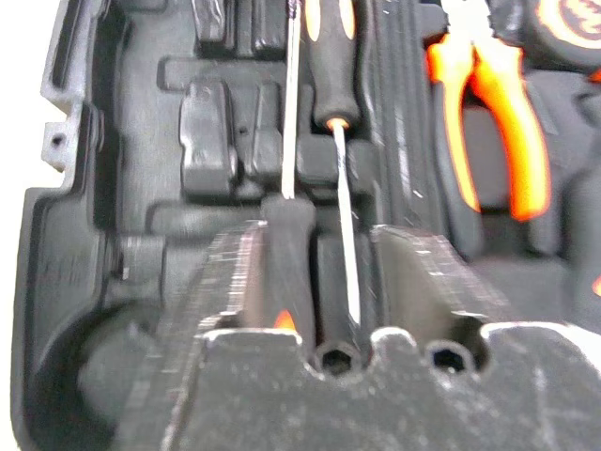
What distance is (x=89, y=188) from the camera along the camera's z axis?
0.133 metres

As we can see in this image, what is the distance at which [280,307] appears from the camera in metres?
0.116

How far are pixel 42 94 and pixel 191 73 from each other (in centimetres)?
5.9

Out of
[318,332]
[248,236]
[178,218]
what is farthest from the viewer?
[178,218]

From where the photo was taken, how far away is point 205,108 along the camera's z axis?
0.484 ft

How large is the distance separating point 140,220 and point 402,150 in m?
0.105

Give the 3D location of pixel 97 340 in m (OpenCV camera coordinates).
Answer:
(-0.068, 0.040, 0.127)

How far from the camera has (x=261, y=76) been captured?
0.536 ft

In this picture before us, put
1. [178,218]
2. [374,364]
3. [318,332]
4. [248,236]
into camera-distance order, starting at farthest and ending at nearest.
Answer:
[178,218] → [318,332] → [248,236] → [374,364]

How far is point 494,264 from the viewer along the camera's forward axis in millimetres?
136

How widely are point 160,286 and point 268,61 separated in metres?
0.107

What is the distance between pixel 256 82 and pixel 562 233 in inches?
5.49

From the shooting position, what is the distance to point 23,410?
0.363 ft

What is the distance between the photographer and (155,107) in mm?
162

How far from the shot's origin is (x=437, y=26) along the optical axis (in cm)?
16.2

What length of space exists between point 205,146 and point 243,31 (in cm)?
6.3

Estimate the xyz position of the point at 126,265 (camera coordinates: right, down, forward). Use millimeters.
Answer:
(-61, 15, 133)

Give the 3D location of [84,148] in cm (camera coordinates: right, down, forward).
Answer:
(-7.7, -2.7, 13.5)

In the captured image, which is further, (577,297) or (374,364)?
(577,297)

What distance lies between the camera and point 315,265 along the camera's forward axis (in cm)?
12.8

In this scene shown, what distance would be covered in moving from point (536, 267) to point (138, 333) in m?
0.146

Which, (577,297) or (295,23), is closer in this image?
(577,297)

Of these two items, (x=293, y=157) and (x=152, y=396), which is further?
(x=293, y=157)
